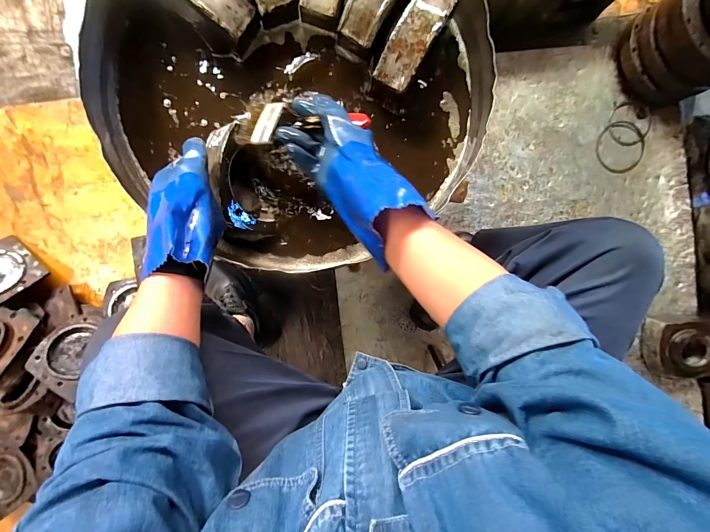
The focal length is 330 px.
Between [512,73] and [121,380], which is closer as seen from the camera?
[121,380]

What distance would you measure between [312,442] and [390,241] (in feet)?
0.69

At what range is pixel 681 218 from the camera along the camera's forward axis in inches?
35.50

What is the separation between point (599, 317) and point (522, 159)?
2.096 feet

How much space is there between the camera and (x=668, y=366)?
2.875 feet

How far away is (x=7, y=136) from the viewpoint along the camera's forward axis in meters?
0.88

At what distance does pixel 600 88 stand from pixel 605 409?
1.07 m

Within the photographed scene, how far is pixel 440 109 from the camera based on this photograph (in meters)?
0.56

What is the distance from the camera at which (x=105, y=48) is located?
19.19 inches

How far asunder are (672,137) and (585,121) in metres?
0.24

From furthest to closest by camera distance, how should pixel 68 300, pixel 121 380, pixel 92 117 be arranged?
pixel 68 300 > pixel 92 117 > pixel 121 380

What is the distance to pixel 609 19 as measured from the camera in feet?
2.98

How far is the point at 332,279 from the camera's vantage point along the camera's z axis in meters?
0.86

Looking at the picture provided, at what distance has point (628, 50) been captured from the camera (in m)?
0.88

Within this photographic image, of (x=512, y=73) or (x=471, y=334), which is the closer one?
(x=471, y=334)

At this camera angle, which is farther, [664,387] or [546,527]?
[664,387]

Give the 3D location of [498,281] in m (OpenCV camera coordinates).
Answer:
(0.129, 0.014, 0.292)

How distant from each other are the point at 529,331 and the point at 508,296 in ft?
0.11

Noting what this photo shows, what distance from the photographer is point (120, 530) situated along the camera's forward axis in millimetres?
209

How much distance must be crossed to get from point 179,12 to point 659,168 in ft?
4.00

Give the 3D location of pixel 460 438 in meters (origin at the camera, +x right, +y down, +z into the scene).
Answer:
(0.071, 0.116, 0.219)

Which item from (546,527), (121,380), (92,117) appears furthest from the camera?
(92,117)

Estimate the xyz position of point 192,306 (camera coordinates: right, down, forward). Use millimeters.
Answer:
(-181, 45, 362)
